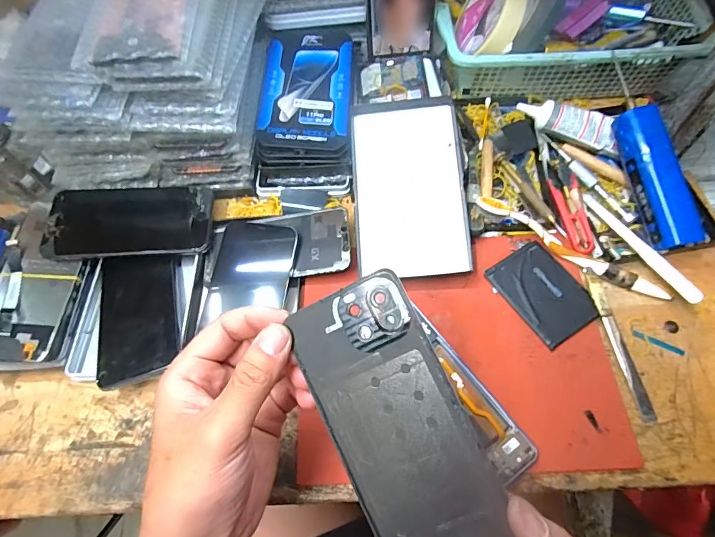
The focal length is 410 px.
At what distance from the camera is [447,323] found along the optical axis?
35.6 cm

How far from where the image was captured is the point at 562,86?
44.7 cm

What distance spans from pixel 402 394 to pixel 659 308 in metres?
0.276

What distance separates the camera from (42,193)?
44.7 cm

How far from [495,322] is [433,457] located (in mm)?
172

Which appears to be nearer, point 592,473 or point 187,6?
point 592,473

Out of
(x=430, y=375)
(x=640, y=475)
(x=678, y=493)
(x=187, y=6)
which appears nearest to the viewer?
(x=430, y=375)

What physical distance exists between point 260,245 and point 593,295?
11.70 inches

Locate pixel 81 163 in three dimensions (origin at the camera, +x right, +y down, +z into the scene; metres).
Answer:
(-0.268, -0.102, 0.398)

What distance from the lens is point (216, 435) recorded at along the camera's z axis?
202 millimetres

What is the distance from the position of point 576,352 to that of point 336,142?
0.289 m

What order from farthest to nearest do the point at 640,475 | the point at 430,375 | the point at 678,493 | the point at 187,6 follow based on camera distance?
the point at 678,493, the point at 187,6, the point at 640,475, the point at 430,375

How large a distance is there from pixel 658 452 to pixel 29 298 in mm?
542

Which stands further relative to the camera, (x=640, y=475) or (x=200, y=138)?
(x=200, y=138)

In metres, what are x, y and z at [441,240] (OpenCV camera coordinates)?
(0.078, -0.027, 0.383)

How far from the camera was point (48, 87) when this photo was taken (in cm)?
33.5

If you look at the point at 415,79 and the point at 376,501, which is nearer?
the point at 376,501

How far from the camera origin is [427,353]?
21.3cm

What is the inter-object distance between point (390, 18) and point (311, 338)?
1.241ft

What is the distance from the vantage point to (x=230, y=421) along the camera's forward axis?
20.6 cm

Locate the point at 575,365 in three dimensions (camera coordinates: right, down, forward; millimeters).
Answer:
(178, 79, 335)

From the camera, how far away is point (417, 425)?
214 mm

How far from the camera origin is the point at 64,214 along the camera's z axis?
1.315ft
